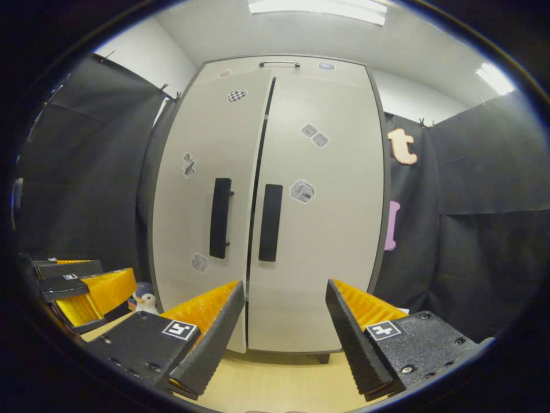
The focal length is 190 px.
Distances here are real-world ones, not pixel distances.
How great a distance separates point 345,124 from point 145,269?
1.185 metres

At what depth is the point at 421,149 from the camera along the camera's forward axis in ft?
2.530

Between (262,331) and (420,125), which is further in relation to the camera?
(420,125)

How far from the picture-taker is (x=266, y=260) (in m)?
0.322

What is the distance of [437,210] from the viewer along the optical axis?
73.2 cm

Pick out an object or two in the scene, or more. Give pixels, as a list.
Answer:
- penguin toy (146,299)

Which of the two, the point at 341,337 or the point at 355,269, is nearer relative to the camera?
the point at 341,337

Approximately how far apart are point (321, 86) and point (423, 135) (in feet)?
3.087

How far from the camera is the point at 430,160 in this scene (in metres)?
0.756

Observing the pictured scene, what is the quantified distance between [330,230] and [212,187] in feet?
0.786

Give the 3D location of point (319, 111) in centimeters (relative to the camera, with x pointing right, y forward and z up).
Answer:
(9.2, 33.1, 22.9)

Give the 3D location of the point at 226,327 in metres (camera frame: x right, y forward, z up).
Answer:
(-0.033, 0.090, -0.087)

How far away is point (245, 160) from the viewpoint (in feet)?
1.092

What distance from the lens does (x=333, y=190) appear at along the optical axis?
0.318 m

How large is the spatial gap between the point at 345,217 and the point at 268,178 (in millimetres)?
161

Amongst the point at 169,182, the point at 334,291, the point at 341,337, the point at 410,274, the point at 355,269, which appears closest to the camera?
the point at 341,337

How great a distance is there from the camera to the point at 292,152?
13.00 inches

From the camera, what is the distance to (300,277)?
316 mm
